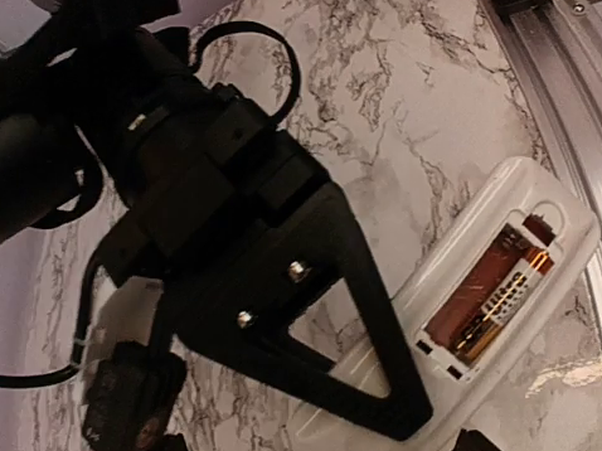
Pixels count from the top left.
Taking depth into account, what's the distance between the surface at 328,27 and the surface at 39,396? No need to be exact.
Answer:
About 23in, straight-line.
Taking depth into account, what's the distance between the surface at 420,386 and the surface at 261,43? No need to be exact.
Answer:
About 18in, straight-line.
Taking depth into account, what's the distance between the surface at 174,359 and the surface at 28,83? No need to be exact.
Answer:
About 5in, straight-line.
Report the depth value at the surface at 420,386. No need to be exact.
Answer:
About 5in.
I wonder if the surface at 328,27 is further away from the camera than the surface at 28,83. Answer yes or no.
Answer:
yes
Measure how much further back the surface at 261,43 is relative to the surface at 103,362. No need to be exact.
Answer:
It's 13in deeper.
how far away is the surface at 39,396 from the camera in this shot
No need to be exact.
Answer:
Its depth is about 19in.
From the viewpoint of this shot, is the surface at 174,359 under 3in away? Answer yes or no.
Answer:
no
